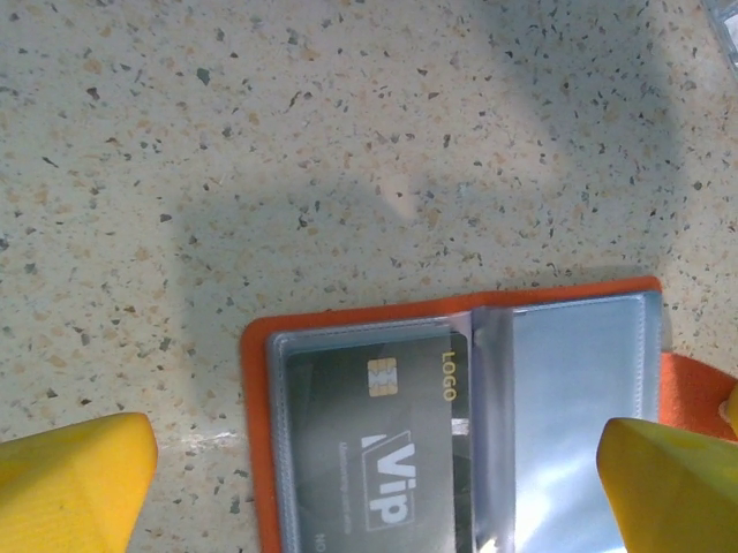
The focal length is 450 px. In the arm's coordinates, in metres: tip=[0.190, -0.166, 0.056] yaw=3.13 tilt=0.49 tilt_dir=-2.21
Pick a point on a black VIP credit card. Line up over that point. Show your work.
Black VIP credit card: pixel (369, 449)
Spot straight below the gripper: (336, 383)
Gap right in the picture ≈ 0.009 m
Gap up in the picture ≈ -0.021 m
Picture right, in the arm's axes = (cos(yaw), sin(yaw)) = (cos(3.13), sin(3.13)) = (-1.000, 0.012)
Picture up, in the arm's axes = (-sin(yaw), cos(yaw)) = (-0.012, -1.000)
Move = gap right * picture right + gap up * picture up = 0.009 * (-1.000, 0.012) + (-0.021) * (-0.012, -1.000) = (-0.009, 0.021) m
Target = tip + move = (0.190, -0.166) + (-0.009, 0.021) = (0.181, -0.145) m
Distance to move = sqrt((-0.009)^2 + 0.021^2) = 0.023 m
Lined up before the move (within 0.02 m)? 0.023 >= 0.02, so no
